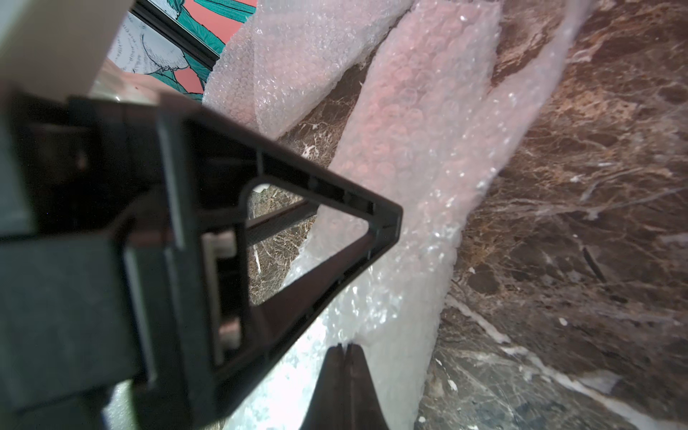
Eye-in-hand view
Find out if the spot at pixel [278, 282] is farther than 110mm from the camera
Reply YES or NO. YES.
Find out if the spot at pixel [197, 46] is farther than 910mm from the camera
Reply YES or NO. NO.
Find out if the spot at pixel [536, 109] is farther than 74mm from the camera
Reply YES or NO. YES.
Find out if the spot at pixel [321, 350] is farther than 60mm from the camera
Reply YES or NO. YES.
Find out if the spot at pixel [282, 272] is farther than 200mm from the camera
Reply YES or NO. YES.
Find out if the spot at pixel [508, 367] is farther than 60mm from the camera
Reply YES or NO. YES.
